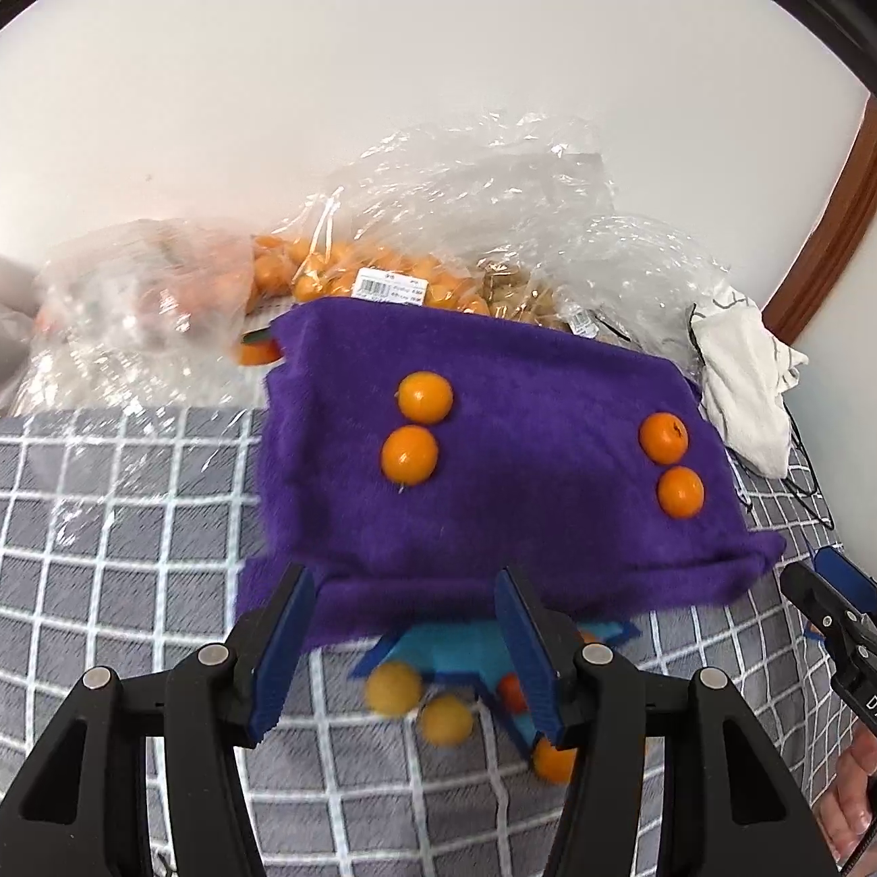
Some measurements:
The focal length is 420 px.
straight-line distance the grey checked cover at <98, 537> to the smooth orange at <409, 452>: 191 mm
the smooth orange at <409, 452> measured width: 32 mm
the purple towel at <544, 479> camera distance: 266 mm
